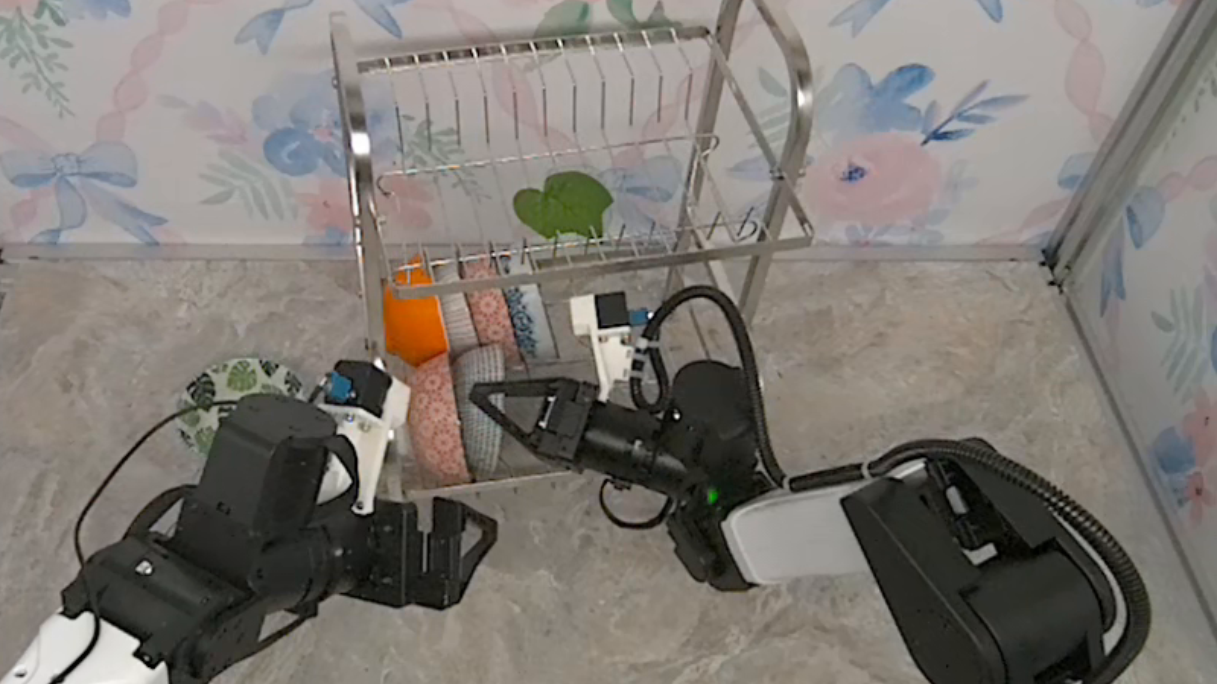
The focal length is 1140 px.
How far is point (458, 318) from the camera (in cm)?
100.4
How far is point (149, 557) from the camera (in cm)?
57.8
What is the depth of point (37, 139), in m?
1.156
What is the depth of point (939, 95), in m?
1.116
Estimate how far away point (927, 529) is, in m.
0.606
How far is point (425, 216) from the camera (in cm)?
124.3
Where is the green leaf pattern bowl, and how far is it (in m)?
(206, 391), 1.060 m
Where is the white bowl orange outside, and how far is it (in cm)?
(417, 335), 100.9 cm
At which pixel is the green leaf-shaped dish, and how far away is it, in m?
(568, 202), 0.882 m
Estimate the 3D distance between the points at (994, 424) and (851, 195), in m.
0.286
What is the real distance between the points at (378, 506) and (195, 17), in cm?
58.0
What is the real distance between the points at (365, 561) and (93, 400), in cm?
52.1
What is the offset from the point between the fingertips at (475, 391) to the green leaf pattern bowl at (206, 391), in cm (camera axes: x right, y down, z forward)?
-24.9, 0.2, 12.6
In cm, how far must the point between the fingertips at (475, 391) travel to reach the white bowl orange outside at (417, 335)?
10.2
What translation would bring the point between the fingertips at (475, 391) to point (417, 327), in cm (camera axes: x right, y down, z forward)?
-5.0, -5.5, 7.0
